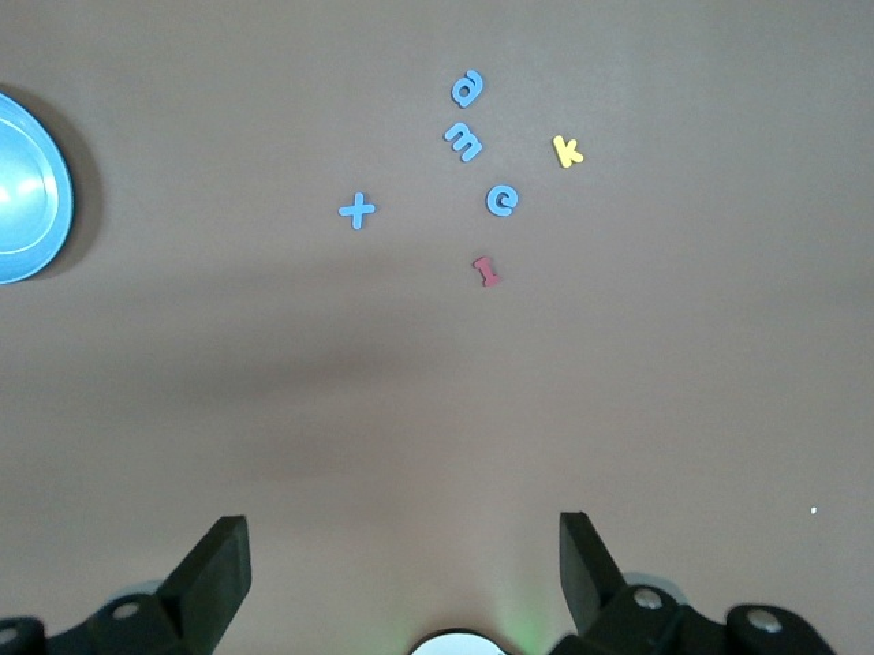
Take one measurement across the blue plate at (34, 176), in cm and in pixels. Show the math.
Real span ≈ 15.0 cm
Opposite edges: (36, 122), (36, 272)
Apparent span = 272 - 122 = 150 px
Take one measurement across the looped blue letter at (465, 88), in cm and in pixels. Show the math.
Real span ≈ 3.5 cm
Opposite edges: (454, 100), (479, 75)
Apparent span = sqrt((479 - 454)^2 + (100 - 75)^2) = 35 px
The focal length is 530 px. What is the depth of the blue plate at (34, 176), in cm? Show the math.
Depth = focal length * real span / apparent span = 530 * 15.0 / 150 = 53.0 cm
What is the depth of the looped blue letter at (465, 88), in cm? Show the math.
Depth = focal length * real span / apparent span = 530 * 3.5 / 35 = 53.0 cm
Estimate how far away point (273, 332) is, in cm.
59.3
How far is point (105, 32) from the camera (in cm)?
51.1
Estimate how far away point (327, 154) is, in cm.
54.6
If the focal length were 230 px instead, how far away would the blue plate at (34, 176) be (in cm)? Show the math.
Depth = focal length * real span / apparent span = 230 * 15.0 / 150 = 23.0 cm
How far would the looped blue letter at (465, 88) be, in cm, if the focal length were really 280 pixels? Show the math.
Depth = focal length * real span / apparent span = 280 * 3.5 / 35 = 28.0 cm
